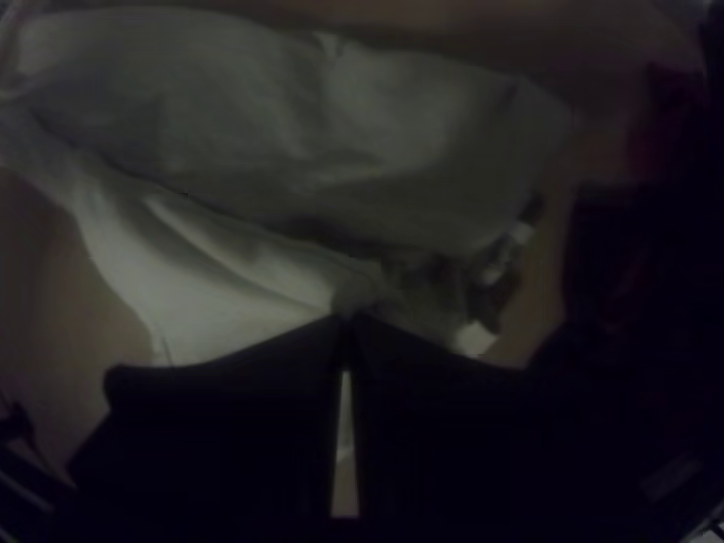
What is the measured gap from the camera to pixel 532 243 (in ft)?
0.586

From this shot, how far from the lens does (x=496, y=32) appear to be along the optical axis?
174mm

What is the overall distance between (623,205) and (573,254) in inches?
1.89

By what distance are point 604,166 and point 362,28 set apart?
0.591 feet

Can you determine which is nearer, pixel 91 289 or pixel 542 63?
pixel 542 63

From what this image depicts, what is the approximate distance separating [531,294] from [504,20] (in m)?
0.181

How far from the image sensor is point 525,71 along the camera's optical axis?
17.4 cm

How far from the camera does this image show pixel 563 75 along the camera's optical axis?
0.171 m

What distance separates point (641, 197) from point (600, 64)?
0.330 feet

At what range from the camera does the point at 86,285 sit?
207 millimetres

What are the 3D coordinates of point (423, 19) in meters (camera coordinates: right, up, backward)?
(0.042, 0.162, -0.178)

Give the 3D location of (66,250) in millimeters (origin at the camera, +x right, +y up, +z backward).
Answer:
(-244, 8, -209)

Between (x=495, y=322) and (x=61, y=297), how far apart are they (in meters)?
0.329

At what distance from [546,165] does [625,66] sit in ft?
0.408

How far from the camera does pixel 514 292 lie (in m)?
0.181

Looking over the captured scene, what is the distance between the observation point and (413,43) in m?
0.179

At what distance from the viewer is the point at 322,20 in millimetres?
184

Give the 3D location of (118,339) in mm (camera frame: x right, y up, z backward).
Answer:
(-178, -56, -206)

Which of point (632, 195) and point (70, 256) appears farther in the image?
point (70, 256)

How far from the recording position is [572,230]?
0.567 feet
